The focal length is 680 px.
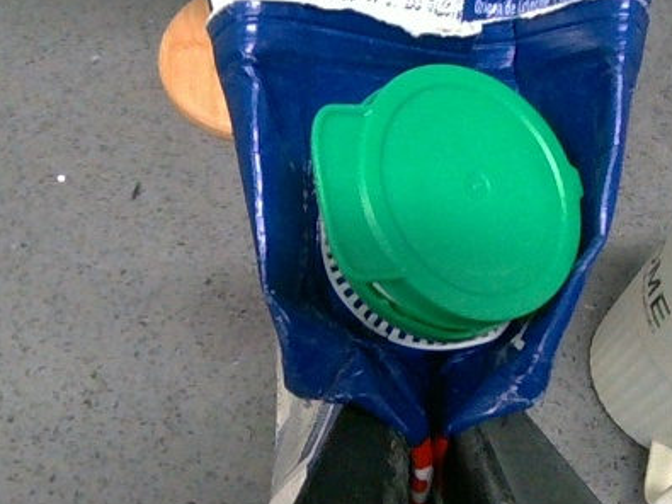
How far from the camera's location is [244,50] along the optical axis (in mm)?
81

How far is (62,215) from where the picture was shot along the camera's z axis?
329 mm

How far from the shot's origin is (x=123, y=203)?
1.096ft

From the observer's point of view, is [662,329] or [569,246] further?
[662,329]

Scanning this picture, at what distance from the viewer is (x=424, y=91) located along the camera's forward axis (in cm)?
7.7

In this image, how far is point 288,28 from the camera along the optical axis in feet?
0.273

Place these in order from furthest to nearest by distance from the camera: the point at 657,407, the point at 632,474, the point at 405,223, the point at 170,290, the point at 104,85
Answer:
the point at 104,85 > the point at 170,290 > the point at 632,474 > the point at 657,407 > the point at 405,223

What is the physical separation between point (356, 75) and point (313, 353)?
1.40 inches

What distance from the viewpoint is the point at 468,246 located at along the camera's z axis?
7.2 centimetres

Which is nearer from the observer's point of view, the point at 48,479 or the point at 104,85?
the point at 48,479

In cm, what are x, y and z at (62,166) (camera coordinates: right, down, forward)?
(-13.9, -4.4, 34.6)

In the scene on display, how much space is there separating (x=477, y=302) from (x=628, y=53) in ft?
0.124

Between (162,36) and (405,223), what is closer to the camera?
(405,223)

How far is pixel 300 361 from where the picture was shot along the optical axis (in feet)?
0.256

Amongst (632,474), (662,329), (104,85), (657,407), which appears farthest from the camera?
(104,85)

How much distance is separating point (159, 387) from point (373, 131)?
0.235 meters

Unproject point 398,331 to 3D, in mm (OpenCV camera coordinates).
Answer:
(7, 9, 79)

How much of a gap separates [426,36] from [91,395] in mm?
238

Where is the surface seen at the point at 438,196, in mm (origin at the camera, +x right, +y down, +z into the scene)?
(11, -6, 73)

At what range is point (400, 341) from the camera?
0.080 meters

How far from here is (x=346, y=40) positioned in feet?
0.283

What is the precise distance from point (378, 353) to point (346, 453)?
0.045 ft

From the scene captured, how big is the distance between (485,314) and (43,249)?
290 millimetres
